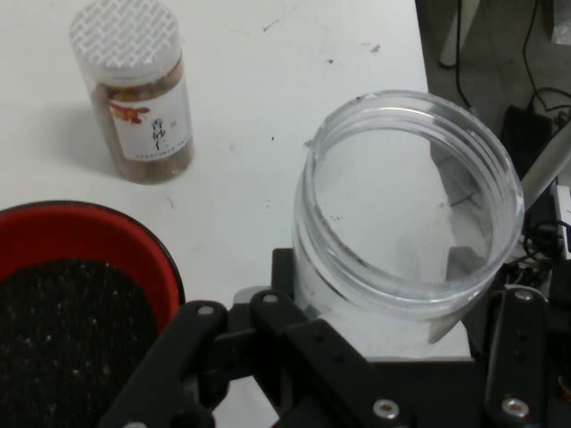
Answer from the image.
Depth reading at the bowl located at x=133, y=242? The bowl located at x=133, y=242 appears at a camera distance of 32.0 cm.
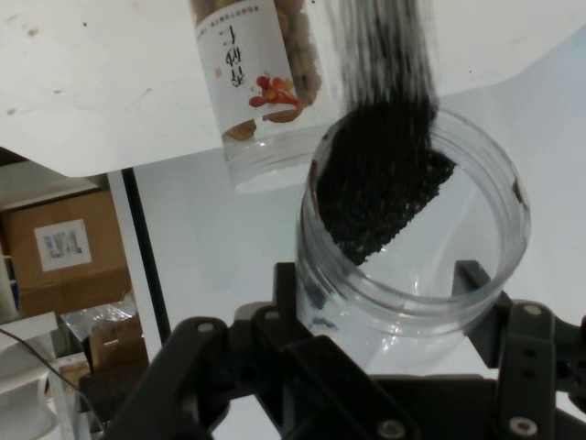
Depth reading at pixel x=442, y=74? Pixel x=442, y=74 appears at a camera distance of 63.3 cm.
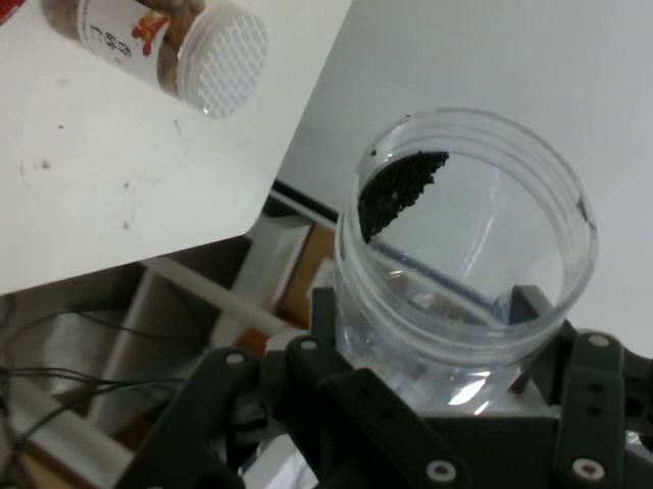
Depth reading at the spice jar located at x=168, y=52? The spice jar located at x=168, y=52 appears at a camera distance of 33.7 cm.
